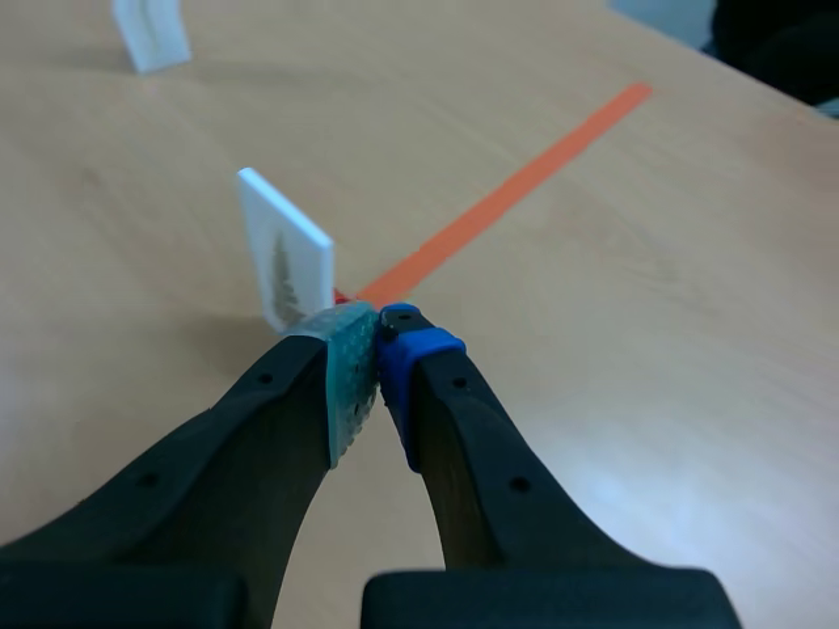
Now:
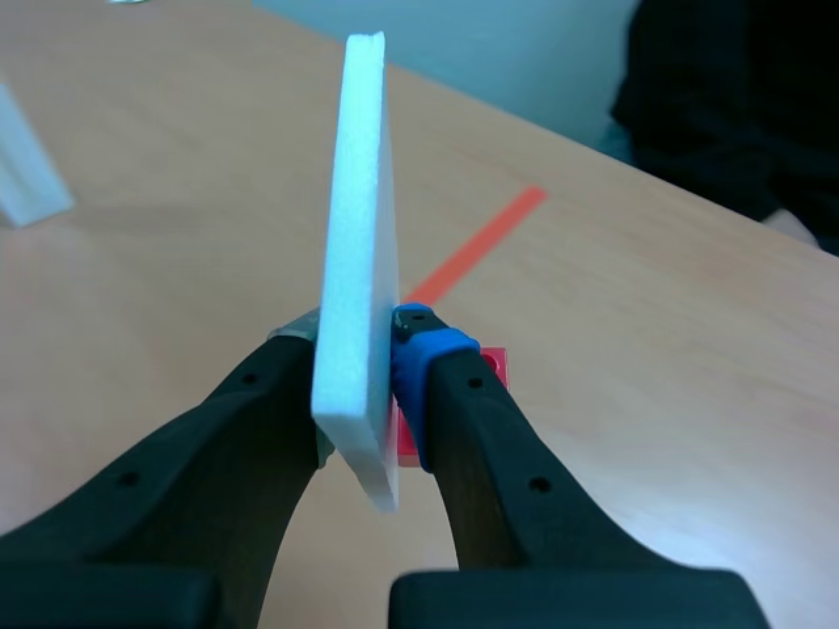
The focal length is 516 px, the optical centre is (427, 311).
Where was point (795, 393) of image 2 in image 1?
out of view
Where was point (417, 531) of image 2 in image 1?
[541, 368]
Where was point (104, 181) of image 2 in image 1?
[217, 39]
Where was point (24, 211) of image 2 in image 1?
[147, 57]
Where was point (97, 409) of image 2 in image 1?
[237, 240]
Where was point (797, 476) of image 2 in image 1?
out of view
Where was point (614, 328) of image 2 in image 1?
[720, 217]
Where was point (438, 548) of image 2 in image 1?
[561, 384]
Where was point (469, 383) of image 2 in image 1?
on the gripper
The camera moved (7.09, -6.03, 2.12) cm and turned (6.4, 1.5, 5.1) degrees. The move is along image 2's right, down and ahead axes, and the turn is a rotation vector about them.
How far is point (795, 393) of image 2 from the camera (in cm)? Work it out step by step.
Match in image 1: out of view, so can't triangulate
Depth ~ 35.7 cm
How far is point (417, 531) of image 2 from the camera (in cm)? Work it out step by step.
Match in image 1: (541, 368)
Lens distortion: small
With the camera's turn undone = (541, 368) rotated by (-6.4, -1.5, -5.1) degrees = (536, 417)
Disparity in x = 536 - 417 = 119 px
Pixels from centre = 536 - 427 = 109 px
Depth = (focal length * move right - pixels from centre * move ahead) / disparity = (516 * 7.09 - 109 * 2.12) / 119 = (3658.44 - 231.08) / 119 = 3427.36 / 119 = 28.8 cm
